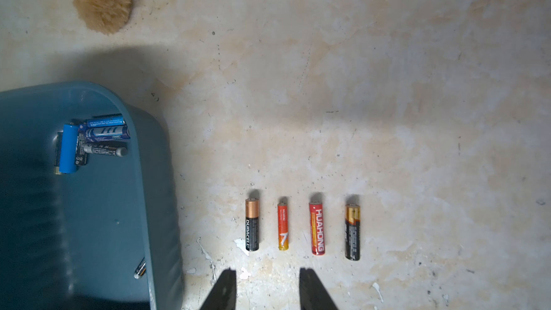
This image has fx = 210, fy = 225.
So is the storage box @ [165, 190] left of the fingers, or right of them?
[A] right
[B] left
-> B
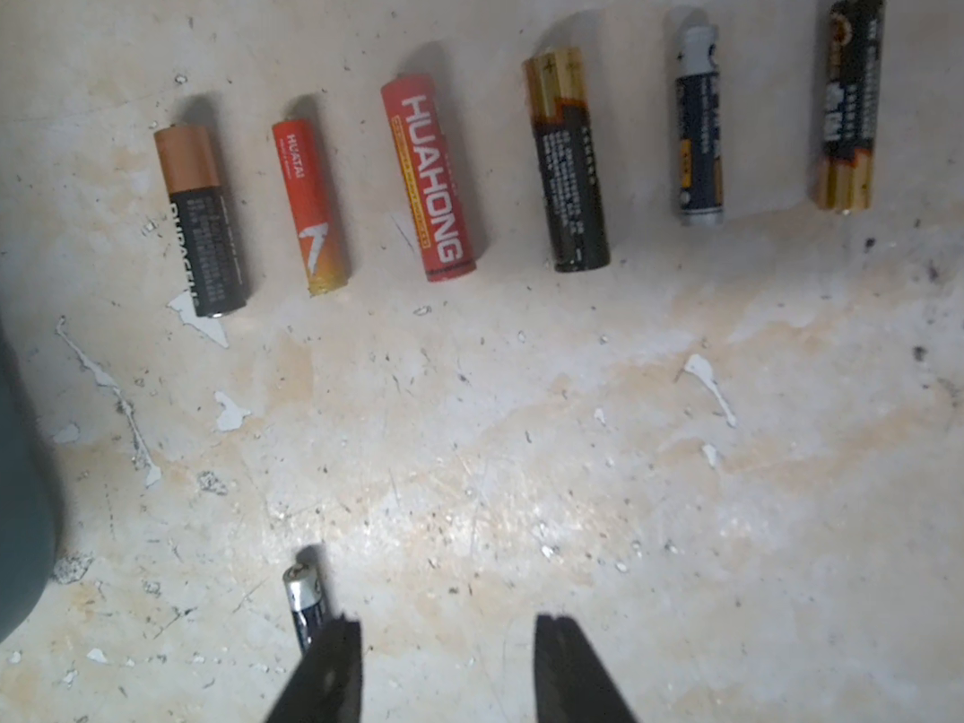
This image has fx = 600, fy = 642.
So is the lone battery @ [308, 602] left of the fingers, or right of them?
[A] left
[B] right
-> A
